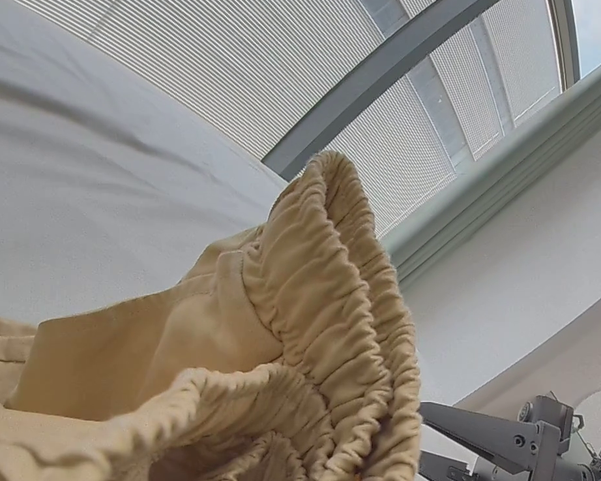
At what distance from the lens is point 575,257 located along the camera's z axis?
60.24 inches

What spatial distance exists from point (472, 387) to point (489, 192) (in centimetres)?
107.1

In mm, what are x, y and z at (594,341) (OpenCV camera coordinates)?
(2017, 555, 1771)

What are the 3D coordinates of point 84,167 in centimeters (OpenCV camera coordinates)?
(-25.0, -9.8, 36.8)

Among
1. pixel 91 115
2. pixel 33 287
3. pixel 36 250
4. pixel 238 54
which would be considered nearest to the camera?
pixel 33 287

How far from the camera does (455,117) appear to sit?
1.55 meters

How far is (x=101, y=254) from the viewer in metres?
0.29

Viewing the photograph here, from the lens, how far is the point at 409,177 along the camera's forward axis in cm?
166.0

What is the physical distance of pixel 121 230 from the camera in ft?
1.11

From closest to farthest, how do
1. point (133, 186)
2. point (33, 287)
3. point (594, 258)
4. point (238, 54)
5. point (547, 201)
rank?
point (33, 287) → point (133, 186) → point (238, 54) → point (594, 258) → point (547, 201)

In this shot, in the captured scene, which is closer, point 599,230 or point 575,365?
point 599,230

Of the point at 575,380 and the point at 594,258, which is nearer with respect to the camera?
the point at 594,258

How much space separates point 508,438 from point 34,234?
0.37 meters

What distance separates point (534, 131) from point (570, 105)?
281mm

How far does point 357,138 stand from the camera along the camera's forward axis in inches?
57.14

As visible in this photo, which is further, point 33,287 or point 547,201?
point 547,201

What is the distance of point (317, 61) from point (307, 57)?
44 mm

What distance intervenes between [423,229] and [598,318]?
1.29 meters

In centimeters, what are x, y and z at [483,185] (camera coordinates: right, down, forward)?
(95.0, -32.8, 169.0)

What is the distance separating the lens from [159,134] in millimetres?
627

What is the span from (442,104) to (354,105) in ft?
1.55

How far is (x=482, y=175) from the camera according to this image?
164.9cm

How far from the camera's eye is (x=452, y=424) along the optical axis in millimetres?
158
